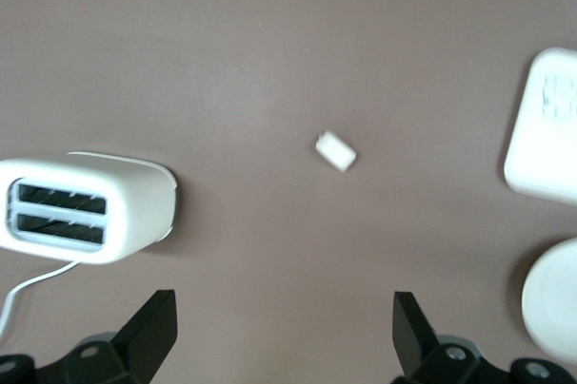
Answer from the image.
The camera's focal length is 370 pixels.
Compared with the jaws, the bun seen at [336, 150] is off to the right.
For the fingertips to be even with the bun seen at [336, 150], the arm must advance 42.7 centimeters.
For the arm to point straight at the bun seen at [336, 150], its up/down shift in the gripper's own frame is 6.2 centimeters up.
